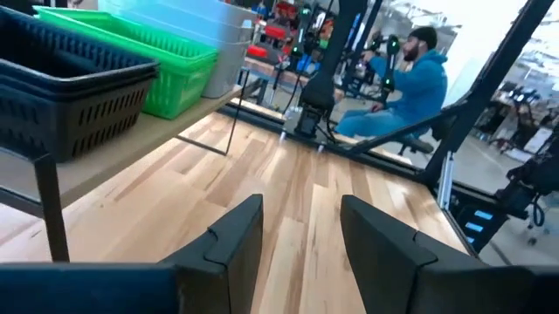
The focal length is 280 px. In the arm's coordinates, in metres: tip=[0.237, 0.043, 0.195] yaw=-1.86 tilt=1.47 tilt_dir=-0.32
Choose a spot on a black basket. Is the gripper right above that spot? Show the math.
Black basket: at (53, 58)
Spot straight below the gripper: below the image
Offset right in the image ≈ -0.220 m
Offset up in the image ≈ 0.180 m
Image right, in the arm's axes = (cos(yaw), sin(yaw)) = (cos(-1.86), sin(-1.86)) = (-0.285, -0.958)
Image up, in the arm's axes = (-sin(yaw), cos(yaw)) = (0.958, -0.285)
Move = offset right × image right + offset up × image up = -0.220 × (-0.285, -0.958) + 0.180 × (0.958, -0.285) = (0.235, 0.159) m
Target = tip + move = (0.237, 0.043) + (0.235, 0.159) = (0.472, 0.202) m
Length of the move = √(0.235² + 0.159²) = 0.284 m
Lined up (within 0.02 m)? 0.284 ≥ 0.02, so no
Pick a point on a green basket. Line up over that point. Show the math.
Green basket: at (183, 92)
Spot straight below the gripper: below the image
Offset right in the image ≈ -0.108 m
Offset up in the image ≈ 0.205 m
Image right, in the arm's axes = (cos(yaw), sin(yaw)) = (cos(-1.86), sin(-1.86)) = (-0.285, -0.958)
Image up, in the arm's axes = (-sin(yaw), cos(yaw)) = (0.958, -0.285)
Move = offset right × image right + offset up × image up = -0.108 × (-0.285, -0.958) + 0.205 × (0.958, -0.285) = (0.227, 0.045) m
Target = tip + move = (0.237, 0.043) + (0.227, 0.045) = (0.464, 0.088) m
Length of the move = √(0.227² + 0.045²) = 0.231 m
Lined up before moving (within 0.02 m)? 0.231 ≥ 0.02, so no
